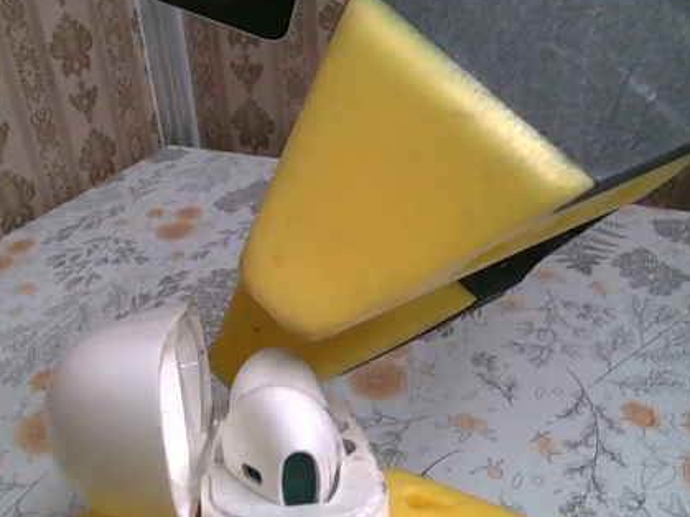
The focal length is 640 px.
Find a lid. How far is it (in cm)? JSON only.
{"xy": [129, 395], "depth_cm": 6.2}
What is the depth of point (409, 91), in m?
0.07
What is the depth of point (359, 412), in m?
0.41
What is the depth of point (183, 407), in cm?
6.8
